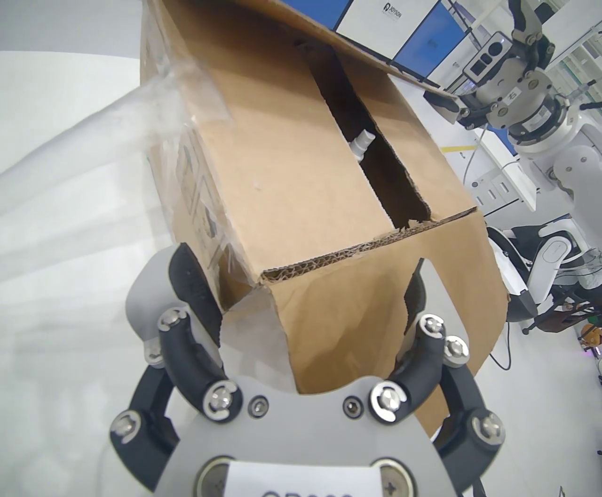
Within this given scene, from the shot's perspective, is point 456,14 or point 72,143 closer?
point 72,143

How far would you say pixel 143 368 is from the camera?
0.182 m

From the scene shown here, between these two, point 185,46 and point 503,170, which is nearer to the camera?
point 185,46

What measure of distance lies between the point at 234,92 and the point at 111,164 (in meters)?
0.194

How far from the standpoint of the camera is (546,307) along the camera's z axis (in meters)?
1.854

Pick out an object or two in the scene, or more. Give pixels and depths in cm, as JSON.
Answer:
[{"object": "white cap", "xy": [360, 142], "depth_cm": 23.0}]

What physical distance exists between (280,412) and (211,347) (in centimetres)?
4.0

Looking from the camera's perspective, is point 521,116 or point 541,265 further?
point 541,265

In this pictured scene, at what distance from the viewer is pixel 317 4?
212.3cm

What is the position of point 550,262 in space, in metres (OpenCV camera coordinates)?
(1.549, 0.087, 1.319)

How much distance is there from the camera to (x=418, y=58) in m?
3.382

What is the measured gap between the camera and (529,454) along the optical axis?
1.407 m

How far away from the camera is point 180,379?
0.065 meters

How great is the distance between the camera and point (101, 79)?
26.0 cm

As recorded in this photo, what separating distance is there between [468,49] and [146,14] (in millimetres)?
5706

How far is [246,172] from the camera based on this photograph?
0.377ft

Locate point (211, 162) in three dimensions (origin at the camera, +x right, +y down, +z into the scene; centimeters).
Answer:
(-4.6, -4.2, 10.7)

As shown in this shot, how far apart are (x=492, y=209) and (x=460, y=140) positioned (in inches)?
77.70
